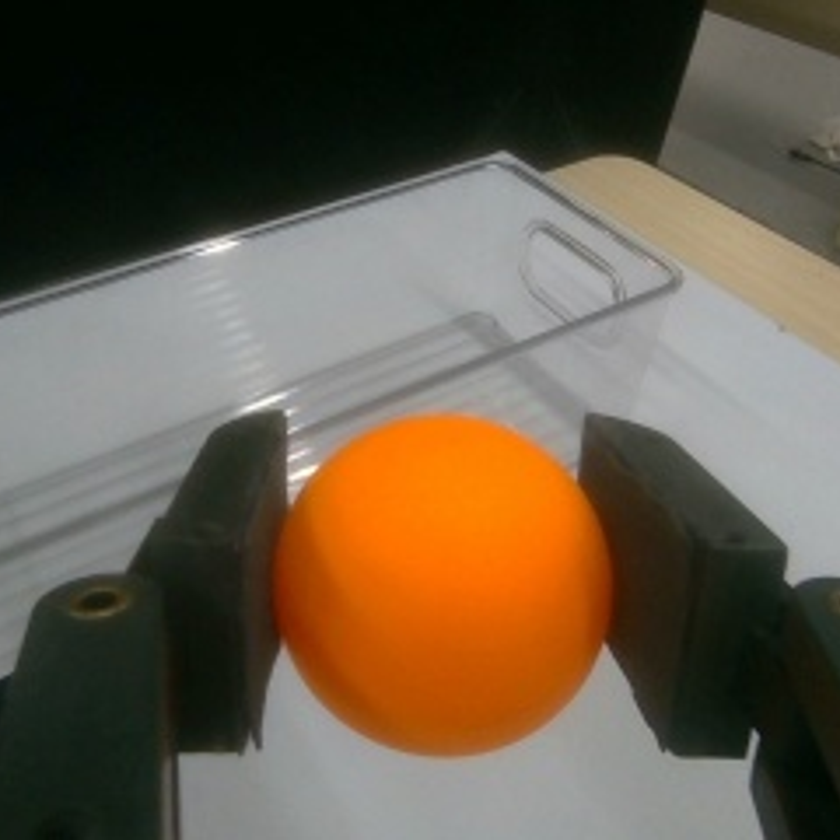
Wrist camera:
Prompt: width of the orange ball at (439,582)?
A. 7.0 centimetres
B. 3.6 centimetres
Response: B

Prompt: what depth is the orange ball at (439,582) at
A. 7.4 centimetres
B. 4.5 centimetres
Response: A

